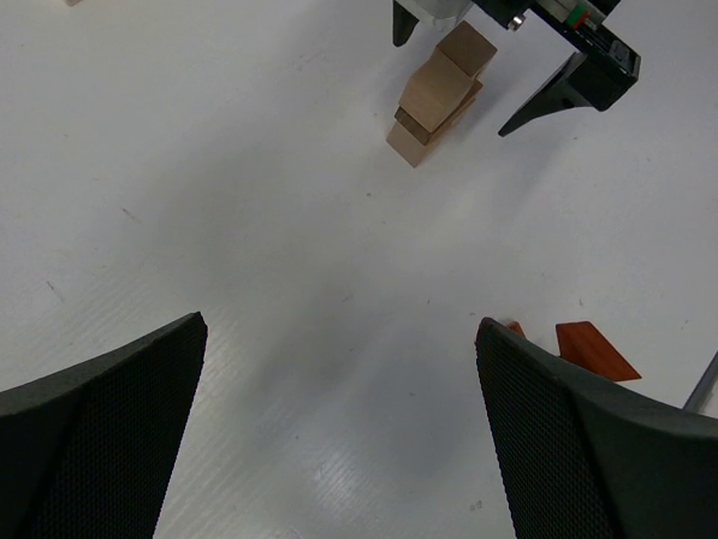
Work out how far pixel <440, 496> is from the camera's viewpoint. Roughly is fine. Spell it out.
Three hundred five millimetres.
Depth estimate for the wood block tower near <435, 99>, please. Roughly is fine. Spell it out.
Two hundred eighty millimetres.
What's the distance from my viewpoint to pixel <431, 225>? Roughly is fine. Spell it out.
Three hundred forty-four millimetres.
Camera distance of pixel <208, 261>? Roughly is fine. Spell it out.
Three hundred nine millimetres.
